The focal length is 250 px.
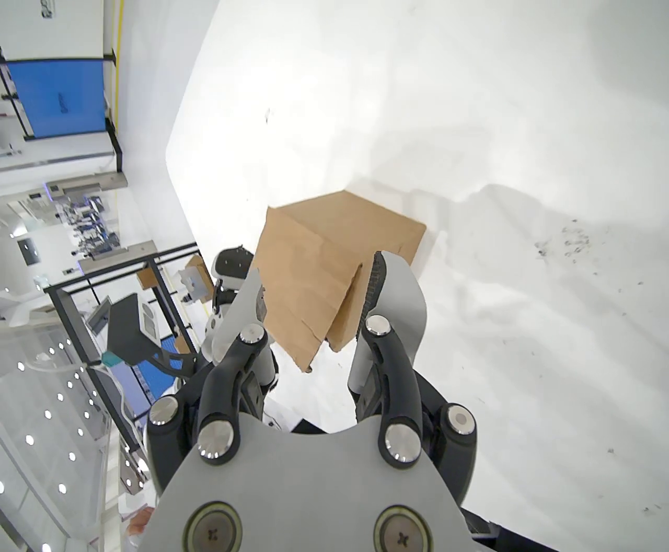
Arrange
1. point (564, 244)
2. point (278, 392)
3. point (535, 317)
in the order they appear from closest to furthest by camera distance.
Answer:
1. point (564, 244)
2. point (535, 317)
3. point (278, 392)

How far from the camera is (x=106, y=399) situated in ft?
3.226

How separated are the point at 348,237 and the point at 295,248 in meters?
0.031

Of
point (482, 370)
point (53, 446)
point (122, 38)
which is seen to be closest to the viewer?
point (482, 370)

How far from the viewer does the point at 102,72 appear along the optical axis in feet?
9.001

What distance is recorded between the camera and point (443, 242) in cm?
17.3

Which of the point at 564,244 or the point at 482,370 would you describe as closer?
the point at 564,244

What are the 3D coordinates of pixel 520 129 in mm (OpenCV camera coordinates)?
(106, -72, 119)

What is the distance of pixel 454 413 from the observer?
6.8 centimetres

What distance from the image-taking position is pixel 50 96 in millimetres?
2640

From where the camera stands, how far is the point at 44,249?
374.3 cm

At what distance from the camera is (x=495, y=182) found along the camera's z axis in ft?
0.448

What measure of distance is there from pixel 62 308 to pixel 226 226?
3.400ft

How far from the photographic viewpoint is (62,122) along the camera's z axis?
10.053 ft

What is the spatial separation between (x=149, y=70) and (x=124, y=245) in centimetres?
326.9

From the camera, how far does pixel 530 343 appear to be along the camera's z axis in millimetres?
153

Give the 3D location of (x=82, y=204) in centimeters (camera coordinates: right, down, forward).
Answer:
(-378.5, -104.8, 390.8)

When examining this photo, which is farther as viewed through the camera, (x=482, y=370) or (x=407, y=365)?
(x=482, y=370)

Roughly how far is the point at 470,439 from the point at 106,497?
259.05 inches

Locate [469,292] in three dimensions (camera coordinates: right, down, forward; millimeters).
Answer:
(107, 17, 171)

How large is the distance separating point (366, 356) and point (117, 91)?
4.326 m

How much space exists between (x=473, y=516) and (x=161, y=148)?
3128 millimetres

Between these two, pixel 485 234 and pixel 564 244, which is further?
pixel 485 234
